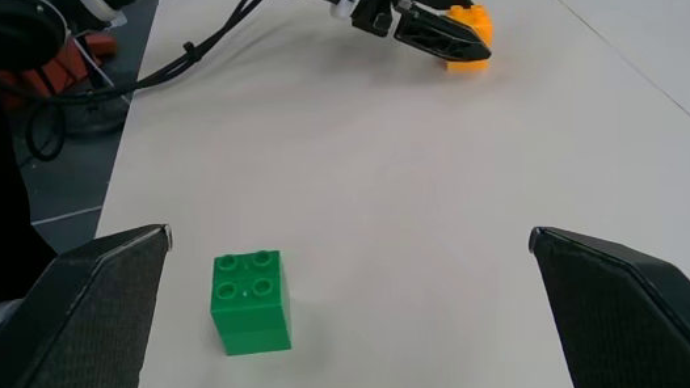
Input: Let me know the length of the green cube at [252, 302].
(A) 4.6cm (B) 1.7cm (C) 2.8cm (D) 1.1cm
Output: A
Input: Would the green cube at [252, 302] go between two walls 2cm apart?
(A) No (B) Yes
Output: A
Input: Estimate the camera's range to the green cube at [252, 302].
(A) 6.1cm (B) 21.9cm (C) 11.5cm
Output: B
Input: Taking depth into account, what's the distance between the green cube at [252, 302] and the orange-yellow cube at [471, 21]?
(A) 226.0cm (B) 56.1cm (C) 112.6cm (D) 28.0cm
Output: D
